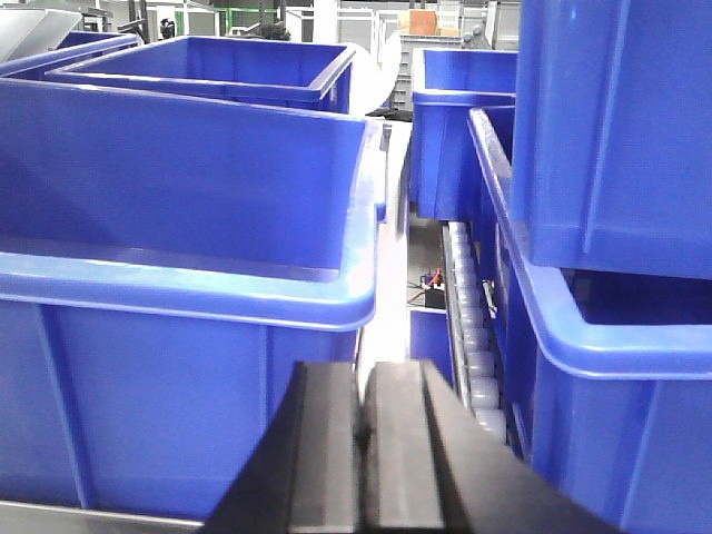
Question: Distance of the surface at [708, 94] from the lens in mm?
Answer: 236 millimeters

Question: Does the surface at [33, 438] lie farther from the camera than the surface at [397, 190]? Reply YES or NO.
Answer: NO

Question: camera to the surface at [208, 327] distance pls
Use mm.
Answer: 249 millimeters

Question: Give me the depth of the surface at [564, 61]. Use mm.
Answer: 242 millimeters

